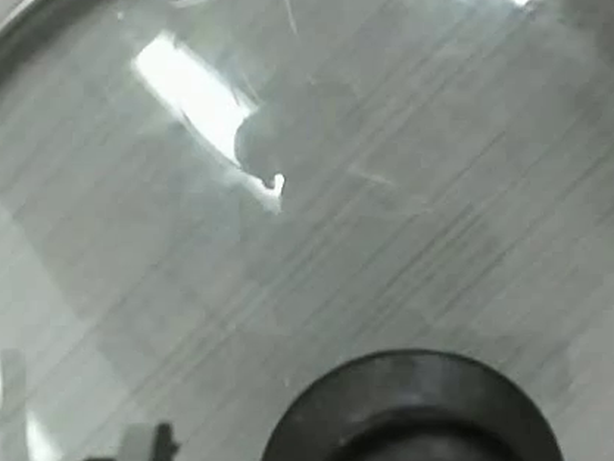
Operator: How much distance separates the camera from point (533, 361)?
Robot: Around 23.7 cm.
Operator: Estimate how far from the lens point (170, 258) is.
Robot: Around 23.9 cm.
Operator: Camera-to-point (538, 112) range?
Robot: Around 23.2 cm.
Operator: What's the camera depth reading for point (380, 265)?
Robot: Around 23.7 cm.
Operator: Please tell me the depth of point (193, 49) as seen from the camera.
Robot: Around 23.4 cm.
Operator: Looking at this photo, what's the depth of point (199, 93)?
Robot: Around 23.5 cm.
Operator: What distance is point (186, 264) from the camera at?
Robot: Around 23.9 cm.
